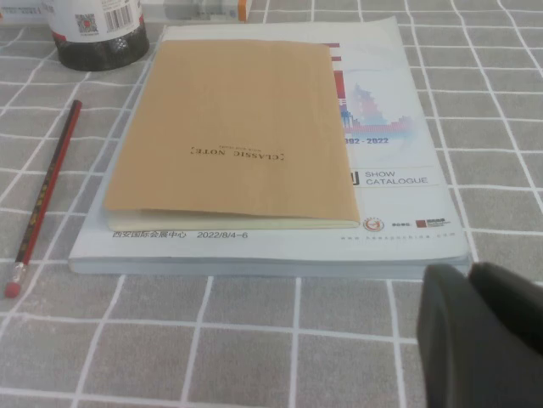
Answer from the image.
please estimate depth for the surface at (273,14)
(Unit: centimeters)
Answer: 53.0 centimeters
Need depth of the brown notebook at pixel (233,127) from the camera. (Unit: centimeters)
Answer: 33.8 centimeters
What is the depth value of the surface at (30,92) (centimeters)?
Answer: 42.9 centimeters
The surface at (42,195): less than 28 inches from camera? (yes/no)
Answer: yes
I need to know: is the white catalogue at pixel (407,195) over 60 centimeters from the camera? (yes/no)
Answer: no
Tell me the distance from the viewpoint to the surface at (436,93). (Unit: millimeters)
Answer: 411 millimeters
